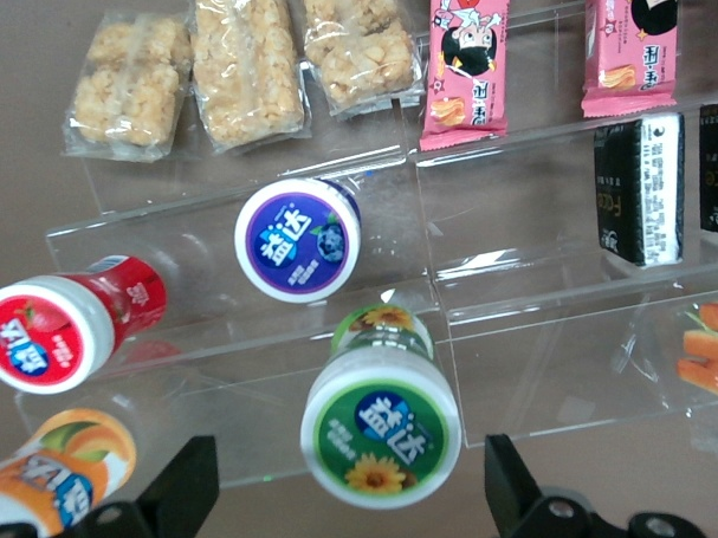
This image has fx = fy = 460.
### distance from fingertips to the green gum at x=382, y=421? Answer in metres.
0.013 m

